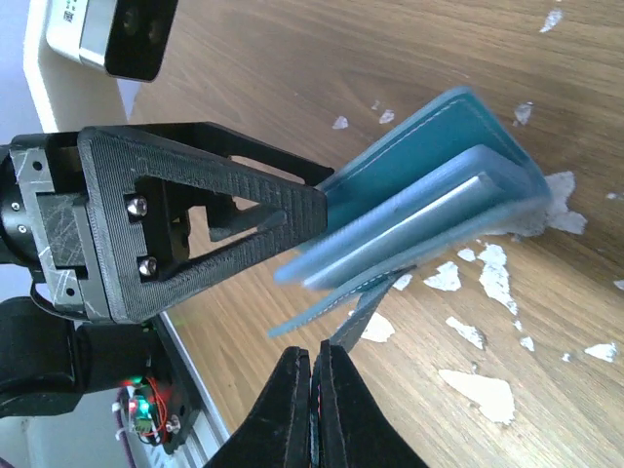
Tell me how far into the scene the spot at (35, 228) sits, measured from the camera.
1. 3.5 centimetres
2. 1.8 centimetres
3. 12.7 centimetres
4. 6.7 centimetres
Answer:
3
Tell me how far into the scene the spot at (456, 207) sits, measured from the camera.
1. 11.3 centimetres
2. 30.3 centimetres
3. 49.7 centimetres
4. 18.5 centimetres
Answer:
1
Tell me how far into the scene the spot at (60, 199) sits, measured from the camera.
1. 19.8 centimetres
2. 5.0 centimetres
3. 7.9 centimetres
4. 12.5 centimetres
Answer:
4
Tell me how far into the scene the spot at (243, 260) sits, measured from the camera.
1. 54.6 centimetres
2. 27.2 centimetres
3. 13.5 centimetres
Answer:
3
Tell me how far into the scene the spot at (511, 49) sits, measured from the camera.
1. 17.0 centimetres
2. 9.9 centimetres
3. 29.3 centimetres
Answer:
1
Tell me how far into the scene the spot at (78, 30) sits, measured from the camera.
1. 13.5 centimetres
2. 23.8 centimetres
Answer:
1
